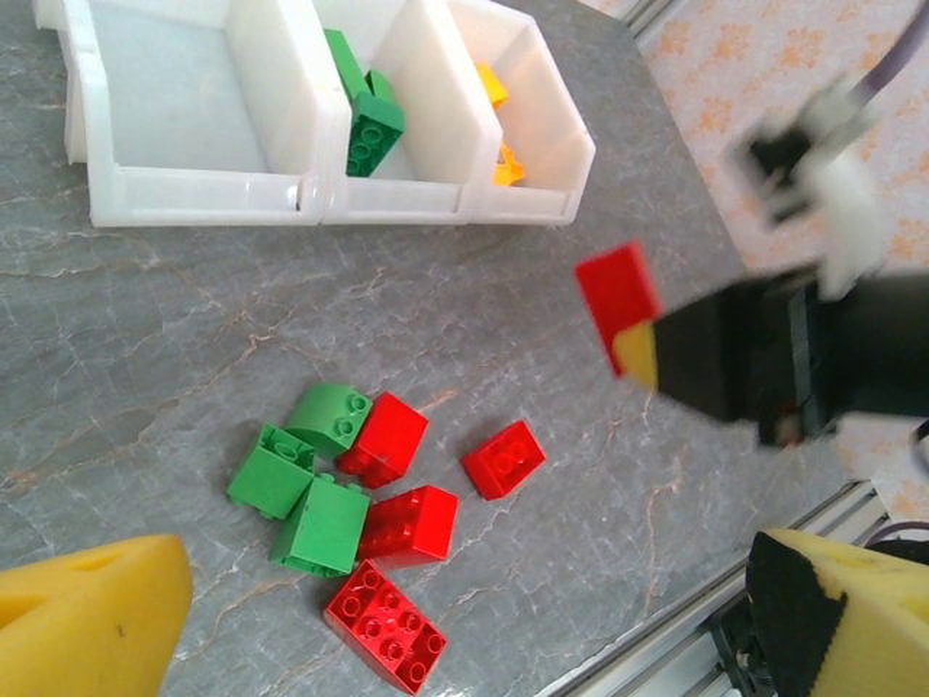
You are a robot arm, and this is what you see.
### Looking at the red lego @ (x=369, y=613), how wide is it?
3.4 cm

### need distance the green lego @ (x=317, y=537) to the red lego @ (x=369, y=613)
4.9 cm

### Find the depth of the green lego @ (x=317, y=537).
26.9 cm

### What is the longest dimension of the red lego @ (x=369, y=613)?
6.0 cm

